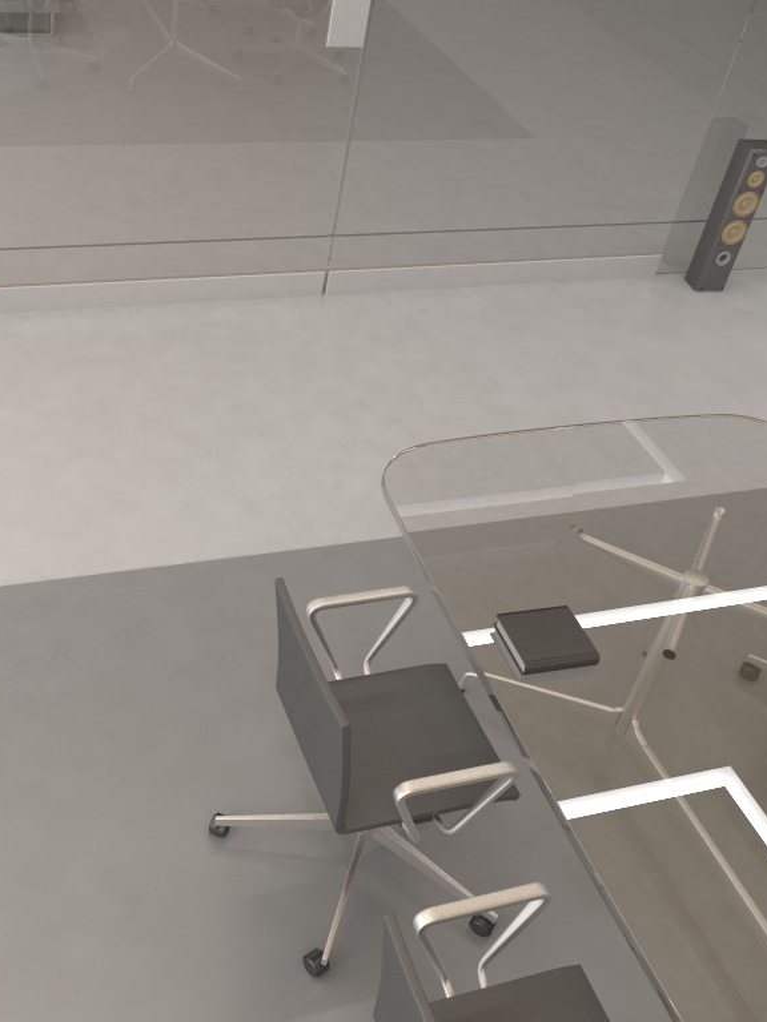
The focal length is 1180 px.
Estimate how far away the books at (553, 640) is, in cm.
261.9
